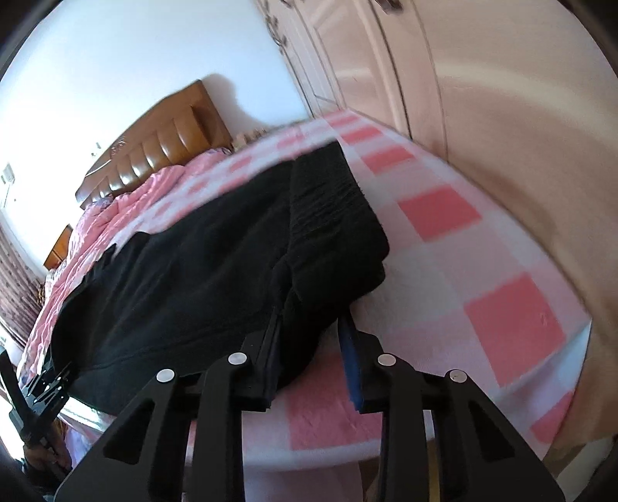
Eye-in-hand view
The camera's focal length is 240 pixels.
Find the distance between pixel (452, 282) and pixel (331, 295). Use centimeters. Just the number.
7.9
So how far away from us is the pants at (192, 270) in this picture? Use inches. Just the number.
8.1
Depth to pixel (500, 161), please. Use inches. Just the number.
5.0
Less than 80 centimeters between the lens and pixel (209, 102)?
No.
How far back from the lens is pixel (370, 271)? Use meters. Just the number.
0.119
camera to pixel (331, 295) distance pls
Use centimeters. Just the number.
11.5
